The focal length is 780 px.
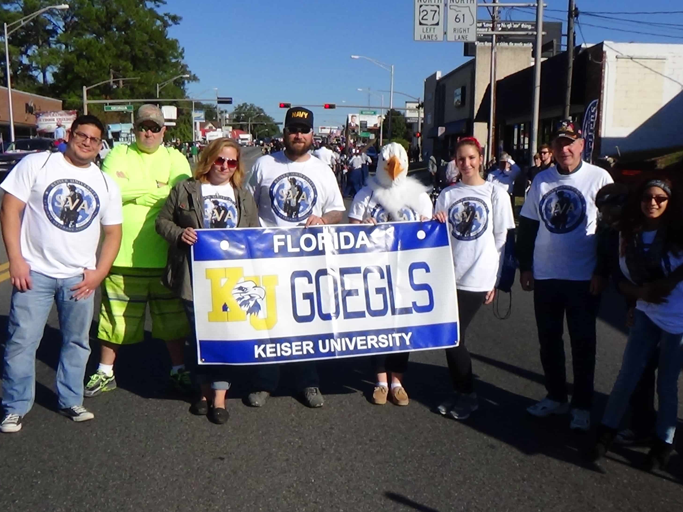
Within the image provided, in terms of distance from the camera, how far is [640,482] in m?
4.07

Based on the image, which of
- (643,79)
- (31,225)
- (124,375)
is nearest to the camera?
(31,225)

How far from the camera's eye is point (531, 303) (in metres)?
9.38

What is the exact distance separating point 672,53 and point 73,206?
1090 inches

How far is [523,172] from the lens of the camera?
21285 millimetres

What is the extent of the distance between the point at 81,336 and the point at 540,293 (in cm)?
285

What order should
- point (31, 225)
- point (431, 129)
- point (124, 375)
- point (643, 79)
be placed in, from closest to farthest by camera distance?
point (31, 225)
point (124, 375)
point (643, 79)
point (431, 129)

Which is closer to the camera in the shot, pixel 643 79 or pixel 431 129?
pixel 643 79

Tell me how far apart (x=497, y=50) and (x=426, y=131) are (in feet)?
57.1

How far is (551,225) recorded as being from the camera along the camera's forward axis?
4727 millimetres

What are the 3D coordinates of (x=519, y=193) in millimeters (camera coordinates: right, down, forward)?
(4348, -1520, 18980)

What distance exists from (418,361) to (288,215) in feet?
6.35

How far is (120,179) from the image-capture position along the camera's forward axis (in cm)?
517

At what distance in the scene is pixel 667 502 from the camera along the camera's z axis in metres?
3.86

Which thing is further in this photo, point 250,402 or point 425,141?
point 425,141

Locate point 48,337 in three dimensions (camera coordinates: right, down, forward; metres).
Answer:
(-2.61, 0.73, 6.95)

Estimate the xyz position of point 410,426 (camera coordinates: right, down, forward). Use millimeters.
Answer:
(431, 1073, 4878)

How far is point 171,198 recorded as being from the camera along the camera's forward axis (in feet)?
16.1

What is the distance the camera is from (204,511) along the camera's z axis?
3705 mm

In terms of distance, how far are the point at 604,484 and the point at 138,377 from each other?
11.1 ft

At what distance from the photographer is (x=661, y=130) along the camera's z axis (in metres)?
28.3

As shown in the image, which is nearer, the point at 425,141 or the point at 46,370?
the point at 46,370

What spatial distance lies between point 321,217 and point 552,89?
2567 centimetres
